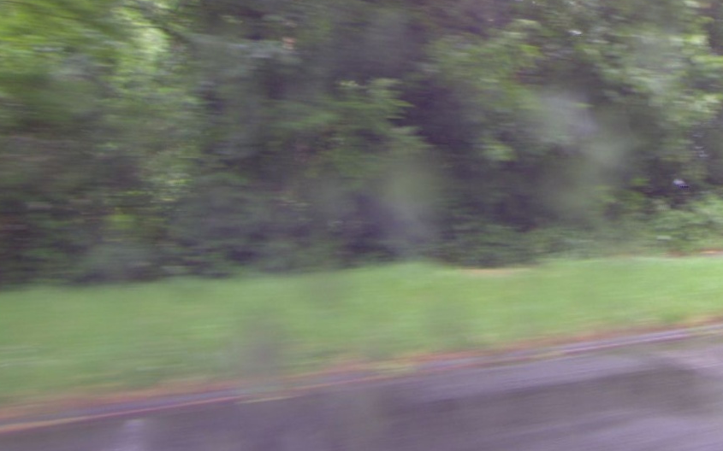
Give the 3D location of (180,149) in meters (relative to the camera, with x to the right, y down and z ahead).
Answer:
(-3.04, -1.25, 14.33)

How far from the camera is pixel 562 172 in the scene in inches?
600

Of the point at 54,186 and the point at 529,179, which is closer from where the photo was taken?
the point at 54,186

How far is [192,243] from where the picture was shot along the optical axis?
13281 mm

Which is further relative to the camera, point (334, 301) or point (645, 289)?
point (645, 289)

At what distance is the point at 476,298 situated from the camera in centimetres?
718

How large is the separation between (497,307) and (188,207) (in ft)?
24.6

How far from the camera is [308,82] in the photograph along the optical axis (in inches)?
558

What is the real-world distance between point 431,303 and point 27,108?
9.52 meters

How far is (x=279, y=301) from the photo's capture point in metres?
6.90

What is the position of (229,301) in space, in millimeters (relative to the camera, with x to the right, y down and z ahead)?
(-1082, 599, 7056)

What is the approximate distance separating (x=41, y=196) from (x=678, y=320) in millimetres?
9410

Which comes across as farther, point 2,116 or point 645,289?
point 2,116

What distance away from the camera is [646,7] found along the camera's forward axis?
50.3 feet

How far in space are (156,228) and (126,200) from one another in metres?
2.58

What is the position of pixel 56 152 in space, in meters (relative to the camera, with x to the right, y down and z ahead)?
(-4.74, -1.10, 13.30)

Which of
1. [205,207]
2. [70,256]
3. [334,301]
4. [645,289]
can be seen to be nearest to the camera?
[334,301]

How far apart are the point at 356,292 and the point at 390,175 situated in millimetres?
7223

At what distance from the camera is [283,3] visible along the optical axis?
13.5 m

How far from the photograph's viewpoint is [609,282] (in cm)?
803

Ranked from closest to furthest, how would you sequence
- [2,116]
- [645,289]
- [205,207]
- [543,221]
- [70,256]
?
[645,289] → [70,256] → [205,207] → [2,116] → [543,221]

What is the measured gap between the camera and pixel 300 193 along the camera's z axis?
16712mm

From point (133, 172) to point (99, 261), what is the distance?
5.54ft
